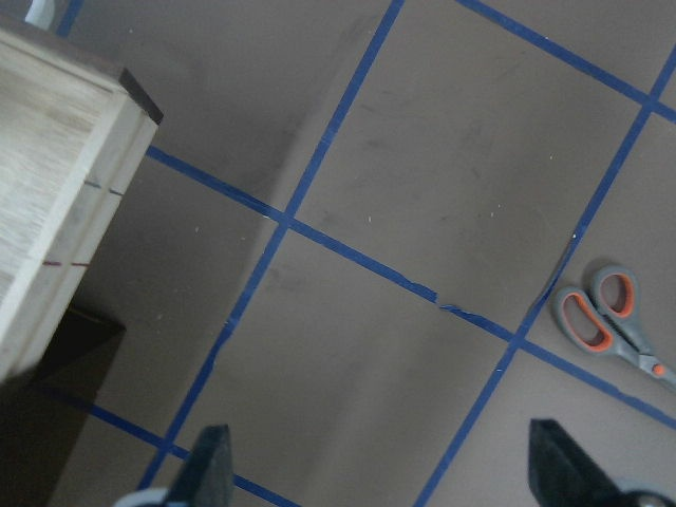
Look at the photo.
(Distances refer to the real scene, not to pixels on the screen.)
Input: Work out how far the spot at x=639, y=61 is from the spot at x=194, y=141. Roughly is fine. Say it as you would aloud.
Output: thirty-eight centimetres
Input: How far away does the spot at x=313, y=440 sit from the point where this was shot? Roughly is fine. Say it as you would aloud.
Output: forty-five centimetres
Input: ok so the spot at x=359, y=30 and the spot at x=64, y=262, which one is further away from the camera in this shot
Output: the spot at x=359, y=30
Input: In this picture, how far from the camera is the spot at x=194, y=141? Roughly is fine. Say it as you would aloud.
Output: forty-two centimetres
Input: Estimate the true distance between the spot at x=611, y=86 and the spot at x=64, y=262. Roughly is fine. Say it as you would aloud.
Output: forty-four centimetres
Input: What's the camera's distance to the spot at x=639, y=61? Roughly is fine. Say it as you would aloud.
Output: forty-one centimetres
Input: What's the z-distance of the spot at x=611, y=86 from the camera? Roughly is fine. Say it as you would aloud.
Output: forty-one centimetres
